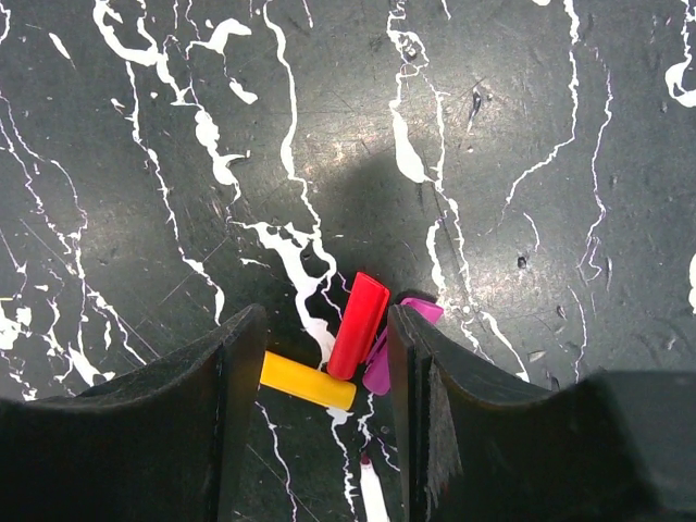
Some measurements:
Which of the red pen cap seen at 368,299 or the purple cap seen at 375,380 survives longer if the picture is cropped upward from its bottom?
the red pen cap

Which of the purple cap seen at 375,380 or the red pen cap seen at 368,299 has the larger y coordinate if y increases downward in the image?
the purple cap

